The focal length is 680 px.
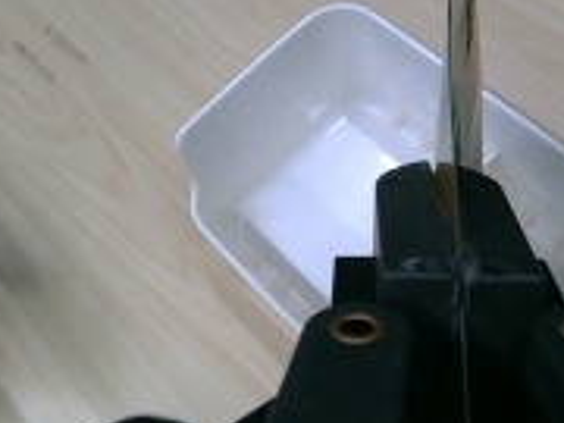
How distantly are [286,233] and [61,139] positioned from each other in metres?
0.177

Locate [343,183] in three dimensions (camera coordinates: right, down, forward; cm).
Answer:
(3.8, -1.8, 41.8)

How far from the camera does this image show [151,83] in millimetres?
481

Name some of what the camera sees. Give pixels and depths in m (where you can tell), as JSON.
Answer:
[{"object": "pouch", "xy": [462, 26]}, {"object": "open tray", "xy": [239, 180], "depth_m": 0.407}]

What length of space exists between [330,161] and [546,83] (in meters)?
0.147

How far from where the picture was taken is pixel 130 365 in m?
0.410

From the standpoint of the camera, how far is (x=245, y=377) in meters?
0.391

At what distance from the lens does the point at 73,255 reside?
44.6 centimetres

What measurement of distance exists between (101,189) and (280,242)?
12.8cm

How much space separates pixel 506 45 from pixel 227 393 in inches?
10.93

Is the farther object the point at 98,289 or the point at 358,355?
the point at 98,289

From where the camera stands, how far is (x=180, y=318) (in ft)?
1.356

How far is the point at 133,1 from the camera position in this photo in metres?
0.513

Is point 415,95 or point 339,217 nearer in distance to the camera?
point 415,95

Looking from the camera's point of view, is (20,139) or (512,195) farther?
(20,139)

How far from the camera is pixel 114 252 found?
43.9 cm

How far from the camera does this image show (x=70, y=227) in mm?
454

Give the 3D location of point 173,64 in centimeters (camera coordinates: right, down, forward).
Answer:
(-7.4, -10.4, 48.3)
